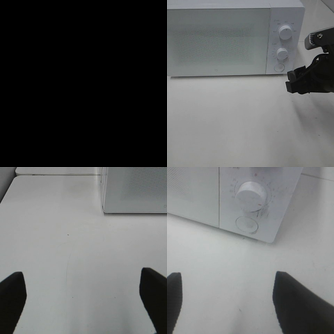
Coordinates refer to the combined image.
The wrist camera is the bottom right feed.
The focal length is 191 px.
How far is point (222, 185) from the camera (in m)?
0.254
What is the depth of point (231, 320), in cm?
25.3
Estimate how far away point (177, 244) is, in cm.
32.3
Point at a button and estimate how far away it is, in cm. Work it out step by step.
Position in the image: (246, 224)
Edges: (235, 221), (257, 228)
Size in pixels = √((257 - 235)² + (228 - 221)²) = 23 px
Real size ≈ 3.5 cm
Distance = focal length × real size / size in pixels = 191 × 3.5 / 23 = 29.1 cm
